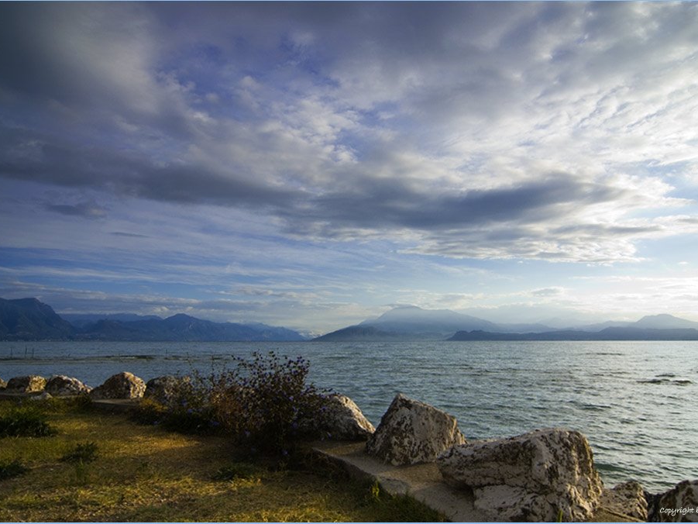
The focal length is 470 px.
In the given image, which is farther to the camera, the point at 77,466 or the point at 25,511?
the point at 77,466

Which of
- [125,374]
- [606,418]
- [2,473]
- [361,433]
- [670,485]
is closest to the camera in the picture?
[2,473]

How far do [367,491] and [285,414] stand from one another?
221 cm

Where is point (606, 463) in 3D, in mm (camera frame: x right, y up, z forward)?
(6514, -5111, 11863)

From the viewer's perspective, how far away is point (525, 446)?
209 inches

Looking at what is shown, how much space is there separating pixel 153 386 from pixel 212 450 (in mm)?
5332

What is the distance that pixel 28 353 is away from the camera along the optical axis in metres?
78.8

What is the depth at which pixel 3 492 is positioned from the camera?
555 cm

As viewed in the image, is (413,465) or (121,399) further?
(121,399)

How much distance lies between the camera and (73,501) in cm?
525

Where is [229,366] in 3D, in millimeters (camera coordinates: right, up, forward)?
(-13321, -11706, 52528)

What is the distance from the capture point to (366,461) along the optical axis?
668cm

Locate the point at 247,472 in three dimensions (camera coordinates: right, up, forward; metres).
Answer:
(-1.40, -2.91, 6.48)

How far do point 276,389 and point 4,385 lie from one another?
12604 mm

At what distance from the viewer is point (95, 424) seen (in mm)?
9813

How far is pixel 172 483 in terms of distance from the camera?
6.06 meters

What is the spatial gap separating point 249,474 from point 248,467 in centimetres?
23

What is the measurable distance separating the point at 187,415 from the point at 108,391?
4.74m

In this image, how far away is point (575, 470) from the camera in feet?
17.2

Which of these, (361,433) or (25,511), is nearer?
(25,511)

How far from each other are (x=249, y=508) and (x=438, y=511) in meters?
2.10

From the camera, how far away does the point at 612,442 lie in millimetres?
14407

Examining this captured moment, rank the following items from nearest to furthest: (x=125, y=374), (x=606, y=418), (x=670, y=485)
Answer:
(x=670, y=485) < (x=125, y=374) < (x=606, y=418)
